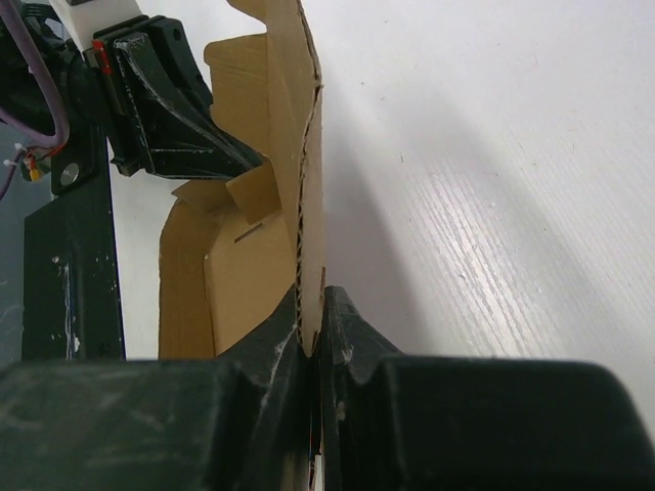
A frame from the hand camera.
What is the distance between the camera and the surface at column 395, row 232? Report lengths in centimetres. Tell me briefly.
Around 31.0 centimeters.

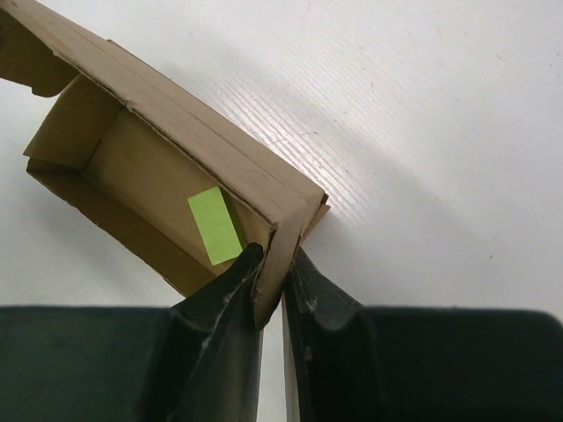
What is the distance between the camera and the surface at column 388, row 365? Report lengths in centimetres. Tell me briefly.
Around 3.0 centimeters.

